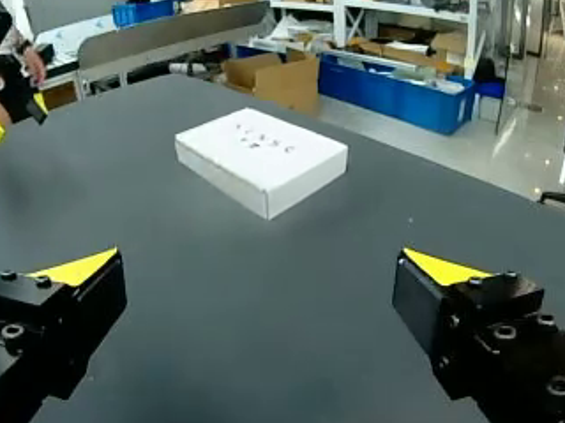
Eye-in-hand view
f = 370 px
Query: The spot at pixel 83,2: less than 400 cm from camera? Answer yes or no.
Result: yes
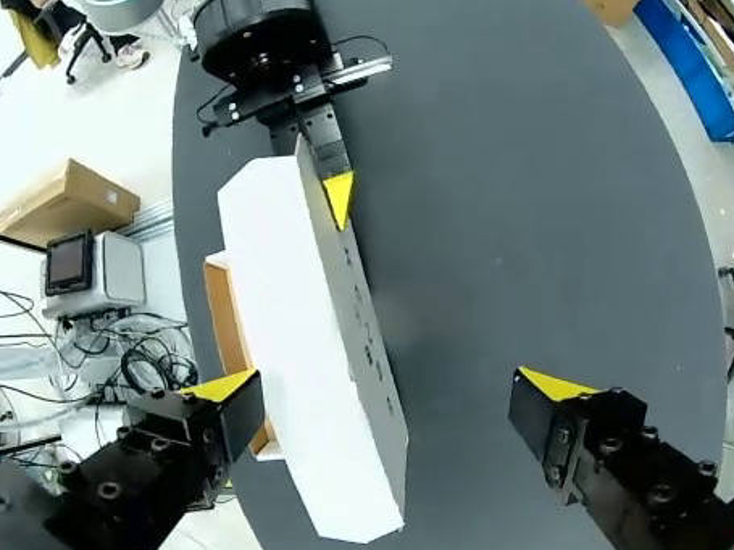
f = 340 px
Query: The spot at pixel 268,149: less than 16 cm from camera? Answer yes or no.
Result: no
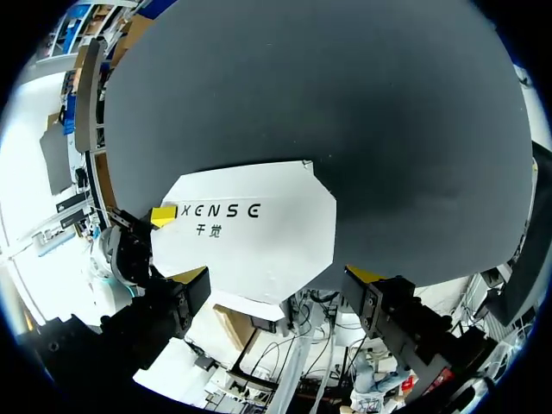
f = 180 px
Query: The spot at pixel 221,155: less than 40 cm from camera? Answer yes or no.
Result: yes
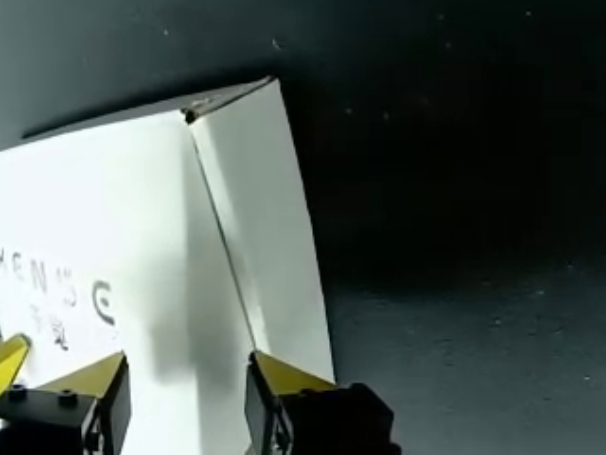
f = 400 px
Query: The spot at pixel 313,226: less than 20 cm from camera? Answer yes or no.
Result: yes
